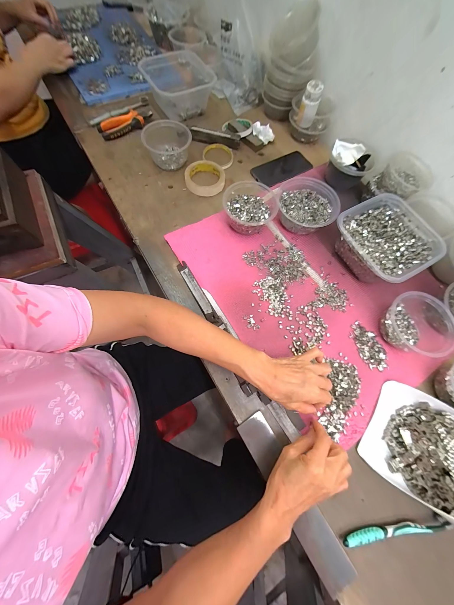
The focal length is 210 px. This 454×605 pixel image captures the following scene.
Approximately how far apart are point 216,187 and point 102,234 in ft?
1.85

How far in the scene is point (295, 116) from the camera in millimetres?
589

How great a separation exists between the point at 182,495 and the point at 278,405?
0.33m

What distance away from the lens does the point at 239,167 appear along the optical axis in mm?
573

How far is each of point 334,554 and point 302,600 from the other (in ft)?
1.83

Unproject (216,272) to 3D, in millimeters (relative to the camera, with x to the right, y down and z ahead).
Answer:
(-21, -64, 451)

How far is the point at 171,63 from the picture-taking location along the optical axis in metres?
0.60

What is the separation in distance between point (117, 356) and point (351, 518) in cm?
54.5

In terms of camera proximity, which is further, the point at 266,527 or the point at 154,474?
the point at 154,474

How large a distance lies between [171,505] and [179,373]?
0.891 feet

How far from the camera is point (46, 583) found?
0.19 m

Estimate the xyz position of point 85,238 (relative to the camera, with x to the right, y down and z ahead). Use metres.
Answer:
(-0.544, -0.249, 0.823)

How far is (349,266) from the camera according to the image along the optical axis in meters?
0.46

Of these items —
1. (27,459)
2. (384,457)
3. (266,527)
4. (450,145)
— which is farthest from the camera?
(450,145)

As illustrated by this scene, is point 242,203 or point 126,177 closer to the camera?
point 242,203

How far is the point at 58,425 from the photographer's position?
0.24 meters

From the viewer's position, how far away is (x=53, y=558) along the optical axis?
201 millimetres

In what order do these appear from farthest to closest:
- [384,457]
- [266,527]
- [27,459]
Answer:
[384,457] > [266,527] > [27,459]

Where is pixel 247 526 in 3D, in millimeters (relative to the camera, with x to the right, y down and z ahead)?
(27, 291, 278)

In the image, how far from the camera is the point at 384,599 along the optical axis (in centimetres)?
30.3

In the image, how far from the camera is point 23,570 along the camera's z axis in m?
0.18

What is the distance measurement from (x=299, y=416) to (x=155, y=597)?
0.29 m

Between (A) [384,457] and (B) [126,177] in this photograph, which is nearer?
(A) [384,457]
